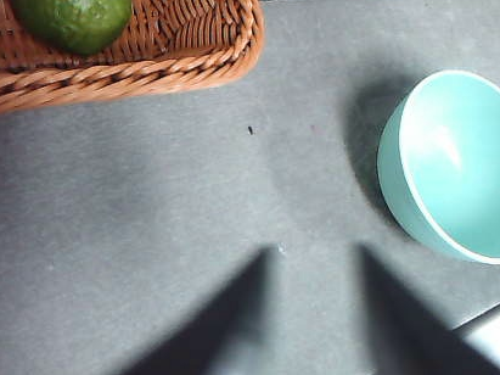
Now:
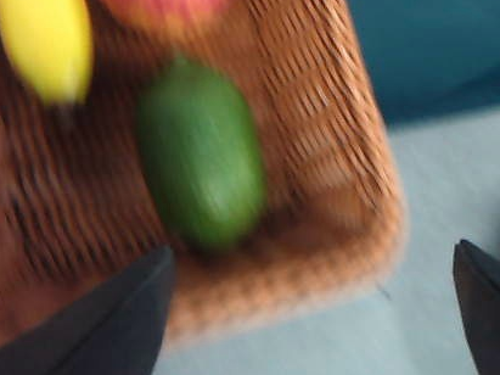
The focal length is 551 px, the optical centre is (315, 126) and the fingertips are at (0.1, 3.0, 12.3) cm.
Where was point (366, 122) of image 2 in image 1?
out of view
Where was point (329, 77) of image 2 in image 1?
out of view
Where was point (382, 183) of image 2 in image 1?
[242, 1]
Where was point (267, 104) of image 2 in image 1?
out of view
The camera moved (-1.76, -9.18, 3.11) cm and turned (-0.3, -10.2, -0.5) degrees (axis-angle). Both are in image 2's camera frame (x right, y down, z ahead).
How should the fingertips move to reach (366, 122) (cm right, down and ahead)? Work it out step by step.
Match in image 1: out of view, so can't triangulate
Depth by eye ~ 26.1 cm
Right of the camera = (x - centre x) * depth / focal length = (366 - 315) * 26.1 / 551 = 2.4 cm
Down from the camera = (y - centre y) * depth / focal length = (122 - 126) * 26.1 / 551 = -0.2 cm
From the fingertips = (right, down, depth) - fingertips = (2.4, -0.2, 26.1) - (0.1, 3.0, 12.3) = (2.3, -3.2, 13.8) cm
Would the fingertips close on that exact spot? no
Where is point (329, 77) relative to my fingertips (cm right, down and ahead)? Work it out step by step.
Match in image 1: out of view, so can't triangulate
Depth by eye ~ 27.5 cm
Right of the camera = (x - centre x) * depth / focal length = (329 - 315) * 27.5 / 551 = 0.7 cm
Down from the camera = (y - centre y) * depth / focal length = (77 - 126) * 27.5 / 551 = -2.4 cm
From the fingertips = (right, down, depth) - fingertips = (0.7, -2.4, 27.5) - (0.1, 3.0, 12.3) = (0.6, -5.4, 15.2) cm
Would the fingertips close on that exact spot? no
